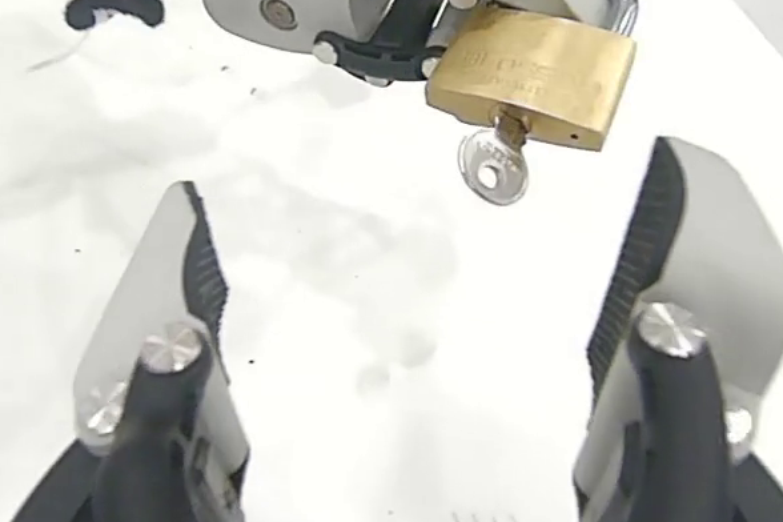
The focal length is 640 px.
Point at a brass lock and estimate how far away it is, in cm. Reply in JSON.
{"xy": [550, 79], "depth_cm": 16.4}
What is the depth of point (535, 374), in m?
0.319
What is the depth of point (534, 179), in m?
0.370
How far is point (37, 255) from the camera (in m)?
0.316
